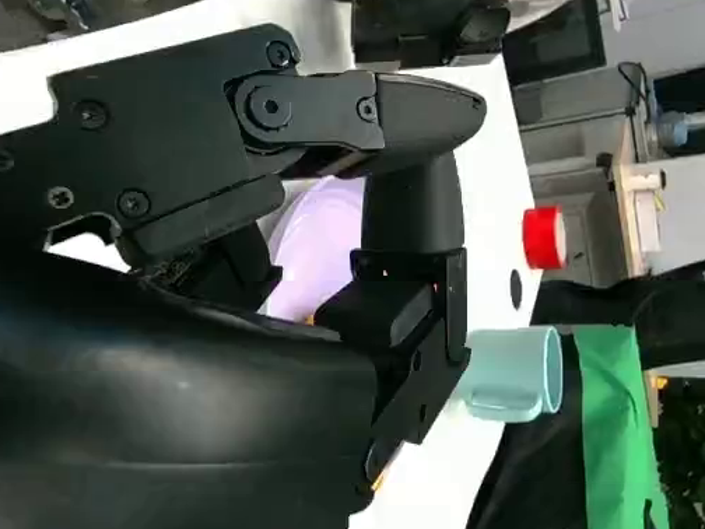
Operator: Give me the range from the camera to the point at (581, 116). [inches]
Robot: Somewhere near 70.6 in.
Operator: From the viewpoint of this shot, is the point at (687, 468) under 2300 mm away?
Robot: Nope.
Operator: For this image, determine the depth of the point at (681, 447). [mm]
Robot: Its depth is about 3818 mm.
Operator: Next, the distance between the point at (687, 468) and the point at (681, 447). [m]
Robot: Estimated: 0.141 m.
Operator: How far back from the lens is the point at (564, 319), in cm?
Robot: It's about 141.5 cm away.
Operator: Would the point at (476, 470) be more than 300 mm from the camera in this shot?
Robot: Yep.
